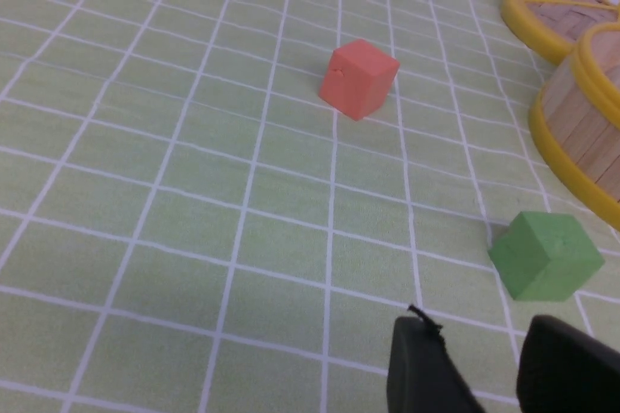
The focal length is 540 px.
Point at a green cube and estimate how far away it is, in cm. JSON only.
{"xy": [545, 255], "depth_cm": 26.9}
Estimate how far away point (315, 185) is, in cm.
31.2
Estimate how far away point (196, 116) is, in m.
0.328
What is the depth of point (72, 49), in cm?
34.4
